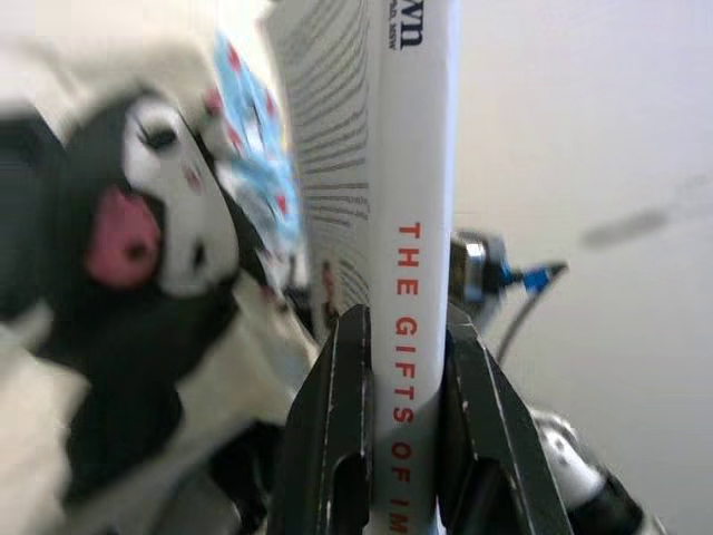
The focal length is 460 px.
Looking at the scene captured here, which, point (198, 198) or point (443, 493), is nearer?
point (443, 493)

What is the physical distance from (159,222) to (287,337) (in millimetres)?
102

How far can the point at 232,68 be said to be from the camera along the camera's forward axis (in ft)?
0.895

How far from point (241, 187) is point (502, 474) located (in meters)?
0.217

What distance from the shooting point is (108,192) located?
0.170m

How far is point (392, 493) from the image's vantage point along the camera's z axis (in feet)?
0.249

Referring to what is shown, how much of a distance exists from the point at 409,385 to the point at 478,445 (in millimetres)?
13

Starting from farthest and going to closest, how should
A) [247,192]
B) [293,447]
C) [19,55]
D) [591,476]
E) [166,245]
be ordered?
[591,476]
[247,192]
[166,245]
[19,55]
[293,447]

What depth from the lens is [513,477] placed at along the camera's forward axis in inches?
2.38

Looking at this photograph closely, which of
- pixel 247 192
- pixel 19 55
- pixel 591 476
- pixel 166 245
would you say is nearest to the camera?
pixel 19 55

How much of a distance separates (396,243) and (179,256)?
0.528 ft

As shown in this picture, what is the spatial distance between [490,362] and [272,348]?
0.190 m

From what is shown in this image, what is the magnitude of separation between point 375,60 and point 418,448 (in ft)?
0.194

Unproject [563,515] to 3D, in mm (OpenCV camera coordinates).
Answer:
(25, 30, 58)

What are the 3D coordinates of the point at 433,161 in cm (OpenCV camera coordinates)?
(1.0, -1.7, 6.5)

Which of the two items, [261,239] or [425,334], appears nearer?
[425,334]

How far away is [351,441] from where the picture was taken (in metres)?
0.062

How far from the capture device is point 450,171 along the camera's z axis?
0.066 metres

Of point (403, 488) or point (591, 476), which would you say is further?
point (591, 476)

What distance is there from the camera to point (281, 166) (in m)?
0.294

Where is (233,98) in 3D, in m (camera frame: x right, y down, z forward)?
(-0.075, -0.105, 0.262)

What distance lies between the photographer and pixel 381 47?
0.207ft

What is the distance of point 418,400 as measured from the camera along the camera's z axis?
71 mm
